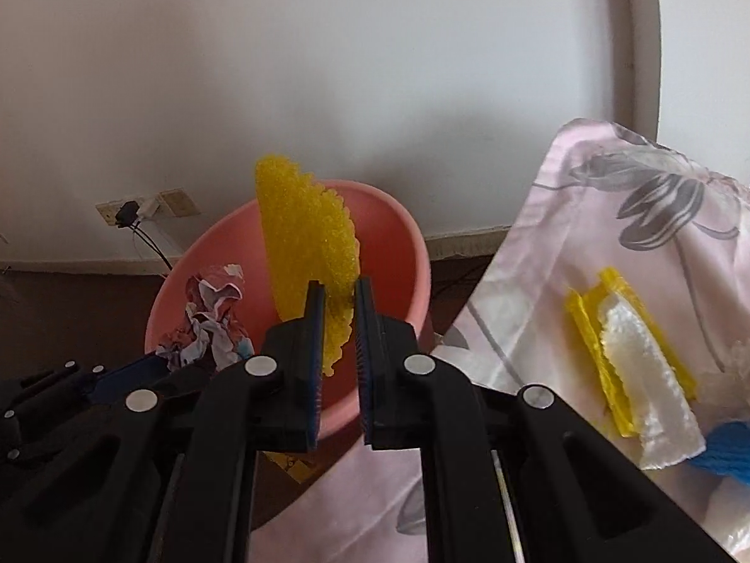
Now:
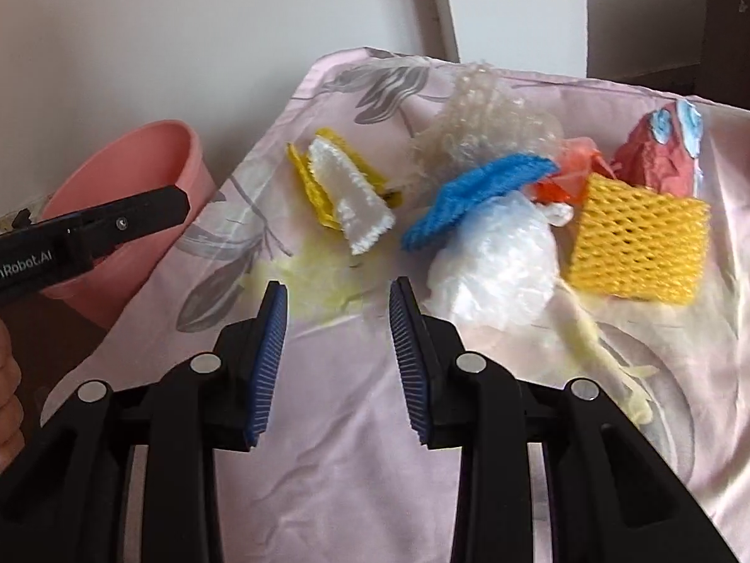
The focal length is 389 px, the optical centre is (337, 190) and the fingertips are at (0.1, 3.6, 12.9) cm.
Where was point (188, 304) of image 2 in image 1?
[411, 498]
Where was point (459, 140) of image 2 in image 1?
out of view
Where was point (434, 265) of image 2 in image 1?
[718, 497]
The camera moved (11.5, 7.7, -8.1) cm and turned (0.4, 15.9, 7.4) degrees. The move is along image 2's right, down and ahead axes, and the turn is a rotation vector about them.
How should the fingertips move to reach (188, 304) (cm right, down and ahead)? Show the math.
In image 1: (411, 498)
Lens distortion: too large to triangulate
Depth by eye ≈ 23.6 cm
Right of the camera ≈ -9.9 cm
Down from the camera ≈ 7.5 cm
Offset = (right, down, depth) − fingertips = (-9.9, 7.5, 23.6) − (0.1, 3.6, 12.9) = (-10.0, 3.9, 10.7) cm
Between the fingers? no
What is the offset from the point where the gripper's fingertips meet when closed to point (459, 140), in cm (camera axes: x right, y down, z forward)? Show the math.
In image 1: out of view, so can't triangulate
Depth by eye ≈ 17.5 cm
Right of the camera ≈ 5.7 cm
Down from the camera ≈ -2.3 cm
Offset = (right, down, depth) − fingertips = (5.7, -2.3, 17.5) − (0.1, 3.6, 12.9) = (5.6, -5.9, 4.6) cm
Between the fingers? no
